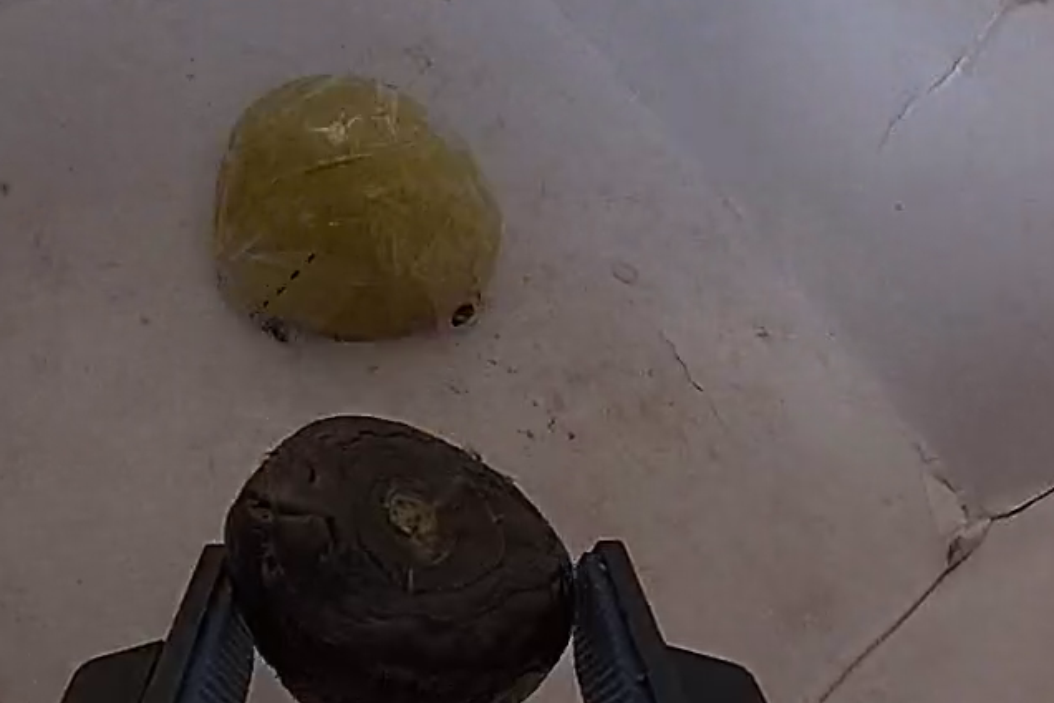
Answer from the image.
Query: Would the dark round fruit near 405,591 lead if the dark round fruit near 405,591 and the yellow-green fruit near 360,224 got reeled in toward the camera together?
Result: Yes.
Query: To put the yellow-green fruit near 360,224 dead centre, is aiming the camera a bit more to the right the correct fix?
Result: No.
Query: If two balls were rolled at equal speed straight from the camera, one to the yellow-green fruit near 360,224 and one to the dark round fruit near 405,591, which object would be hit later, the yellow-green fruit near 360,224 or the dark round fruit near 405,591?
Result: The yellow-green fruit.
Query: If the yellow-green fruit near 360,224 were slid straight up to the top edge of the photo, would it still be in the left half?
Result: Yes.
